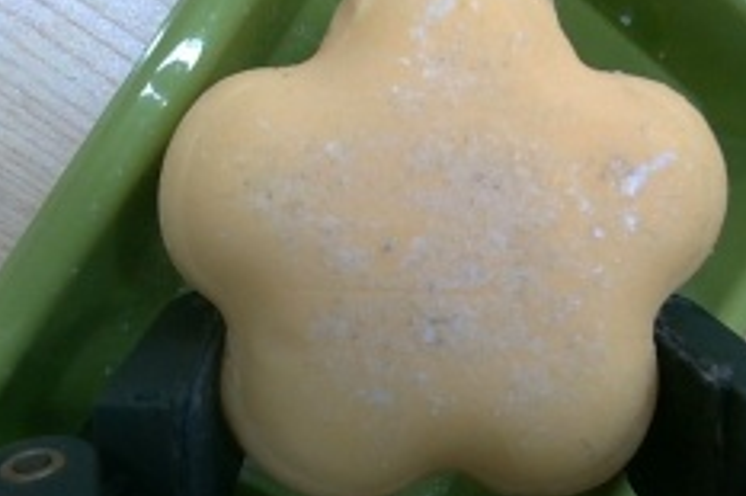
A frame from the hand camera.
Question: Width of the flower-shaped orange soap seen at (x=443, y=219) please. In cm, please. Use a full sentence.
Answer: The flower-shaped orange soap seen at (x=443, y=219) has a width of 6.0 centimetres.

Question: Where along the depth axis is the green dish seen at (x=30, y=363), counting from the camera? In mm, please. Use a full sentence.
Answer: The green dish seen at (x=30, y=363) is at a depth of 86 millimetres.

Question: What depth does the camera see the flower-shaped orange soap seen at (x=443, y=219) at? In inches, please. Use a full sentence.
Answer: From the lens, the flower-shaped orange soap seen at (x=443, y=219) is about 2.8 inches away.

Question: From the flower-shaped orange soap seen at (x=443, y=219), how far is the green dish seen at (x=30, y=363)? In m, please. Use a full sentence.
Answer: The distance of the flower-shaped orange soap seen at (x=443, y=219) from the green dish seen at (x=30, y=363) is about 0.054 metres.

